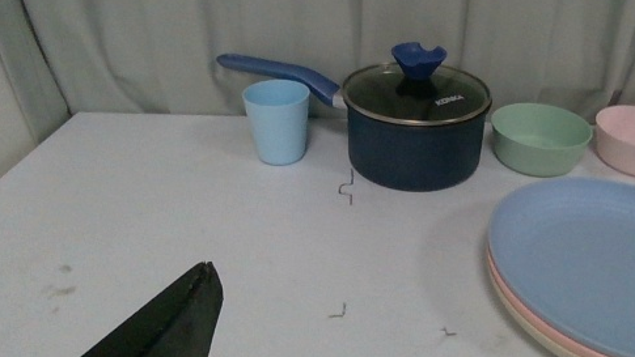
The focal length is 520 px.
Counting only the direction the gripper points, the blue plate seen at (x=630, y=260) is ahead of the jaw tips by 0.287 meters.
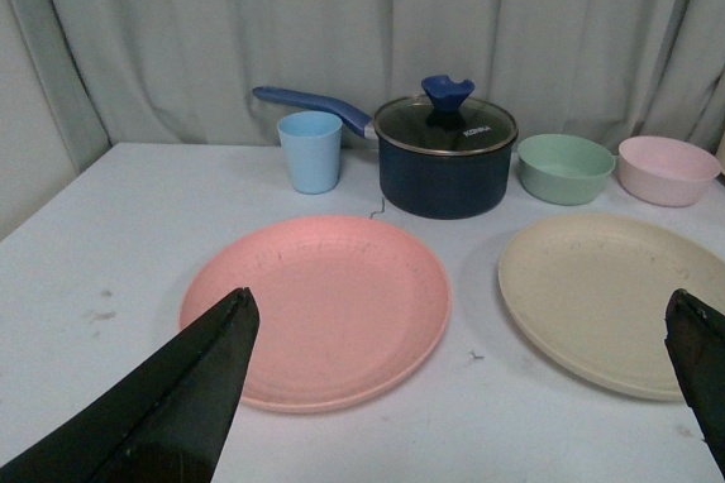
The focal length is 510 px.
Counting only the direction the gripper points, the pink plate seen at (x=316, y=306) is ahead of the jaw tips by 0.261 meters.
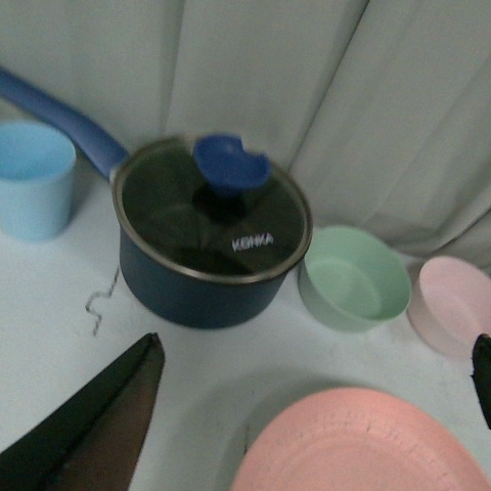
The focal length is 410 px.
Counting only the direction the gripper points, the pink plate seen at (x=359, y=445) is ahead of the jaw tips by 0.132 meters.
